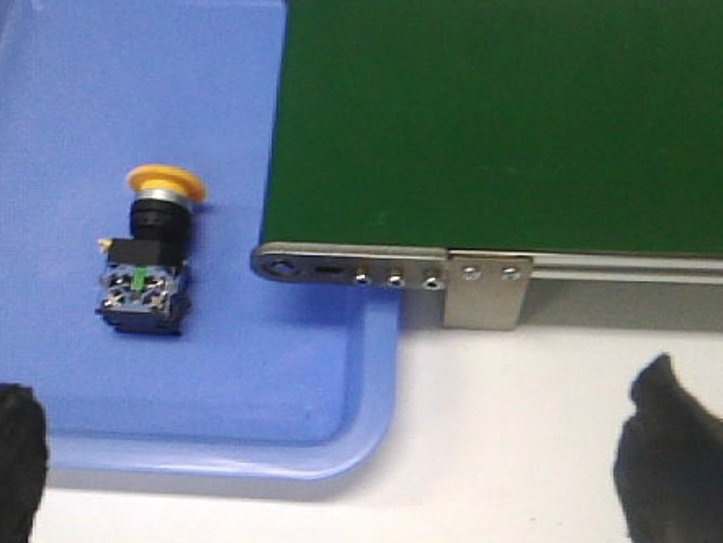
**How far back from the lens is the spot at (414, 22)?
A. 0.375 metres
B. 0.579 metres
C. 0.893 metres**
A. 0.375 metres

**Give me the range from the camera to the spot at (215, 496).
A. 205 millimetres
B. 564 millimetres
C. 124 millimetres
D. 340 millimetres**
D. 340 millimetres

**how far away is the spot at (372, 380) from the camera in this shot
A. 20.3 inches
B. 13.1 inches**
B. 13.1 inches

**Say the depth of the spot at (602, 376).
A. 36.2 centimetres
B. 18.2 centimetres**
A. 36.2 centimetres

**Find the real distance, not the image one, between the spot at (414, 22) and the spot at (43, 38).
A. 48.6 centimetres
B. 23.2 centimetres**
B. 23.2 centimetres

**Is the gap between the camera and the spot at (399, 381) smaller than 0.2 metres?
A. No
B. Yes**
A. No

